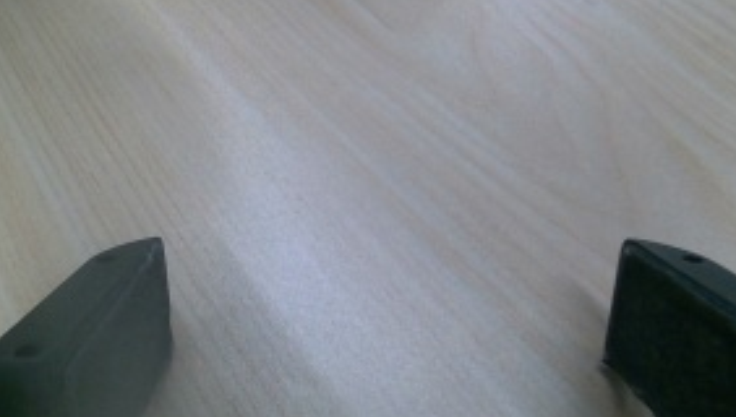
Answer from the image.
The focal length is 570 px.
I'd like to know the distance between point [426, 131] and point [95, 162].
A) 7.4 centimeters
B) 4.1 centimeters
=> A
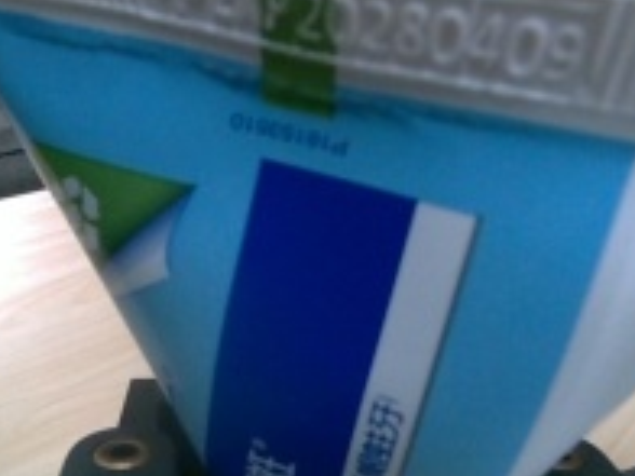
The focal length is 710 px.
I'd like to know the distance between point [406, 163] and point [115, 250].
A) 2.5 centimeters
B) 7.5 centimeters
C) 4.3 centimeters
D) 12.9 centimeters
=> A
